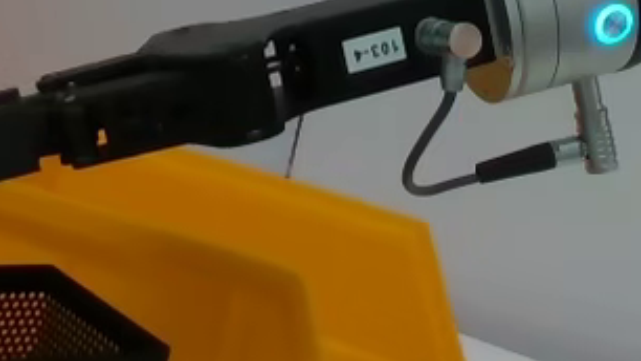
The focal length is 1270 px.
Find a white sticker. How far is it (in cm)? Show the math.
Position in the image: (380, 49)
Opposite edges: (346, 58), (403, 42)
Size in pixels = √((403 − 346)² + (58 − 42)²) = 59 px
Actual size ≈ 1.8 cm
Distance from the camera = focal length × actual size ÷ size in pixels = 1270 × 1.8 ÷ 59 = 38.7 cm
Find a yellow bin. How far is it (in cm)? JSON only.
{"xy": [292, 296], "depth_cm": 41.2}
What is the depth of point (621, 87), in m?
0.84
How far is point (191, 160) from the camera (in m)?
0.57
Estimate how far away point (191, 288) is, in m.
0.43
